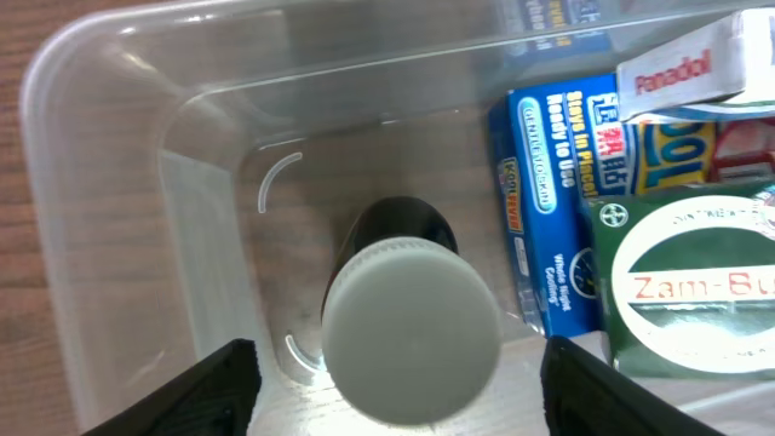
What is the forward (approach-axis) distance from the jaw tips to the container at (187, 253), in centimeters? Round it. 8 cm ahead.
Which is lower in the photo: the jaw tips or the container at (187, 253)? In the photo, the jaw tips appear lower than the container at (187, 253).
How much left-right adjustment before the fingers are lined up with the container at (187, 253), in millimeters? 88 mm to the left to line up with the container at (187, 253).
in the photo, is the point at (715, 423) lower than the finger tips Yes.
